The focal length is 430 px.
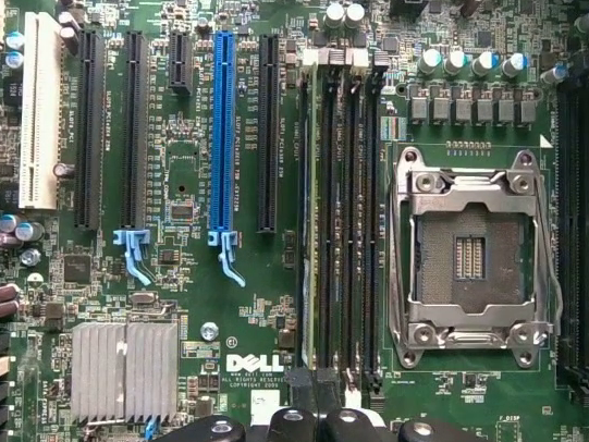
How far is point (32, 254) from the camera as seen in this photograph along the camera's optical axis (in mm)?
193

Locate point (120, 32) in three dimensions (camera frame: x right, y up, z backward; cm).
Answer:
(-8.2, 8.9, -20.0)

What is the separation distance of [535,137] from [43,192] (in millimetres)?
230

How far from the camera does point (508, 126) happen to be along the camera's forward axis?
20.6cm

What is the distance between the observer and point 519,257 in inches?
7.99

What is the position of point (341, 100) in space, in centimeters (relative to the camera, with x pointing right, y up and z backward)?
(2.2, 5.7, -20.1)

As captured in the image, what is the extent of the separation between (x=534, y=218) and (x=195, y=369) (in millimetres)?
173

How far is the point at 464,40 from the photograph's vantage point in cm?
20.7

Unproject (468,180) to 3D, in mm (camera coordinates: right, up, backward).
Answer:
(81, 19, -200)

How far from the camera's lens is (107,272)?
0.197m

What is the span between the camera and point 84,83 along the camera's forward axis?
0.623 feet

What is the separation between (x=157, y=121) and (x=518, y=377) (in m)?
0.210

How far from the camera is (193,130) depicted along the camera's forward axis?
0.200 meters

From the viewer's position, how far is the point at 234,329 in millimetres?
199

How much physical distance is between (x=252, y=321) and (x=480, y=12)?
0.607ft

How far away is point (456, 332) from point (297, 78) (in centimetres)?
14.0

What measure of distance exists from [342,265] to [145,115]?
11.4 centimetres

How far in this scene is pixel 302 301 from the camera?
19.9 cm
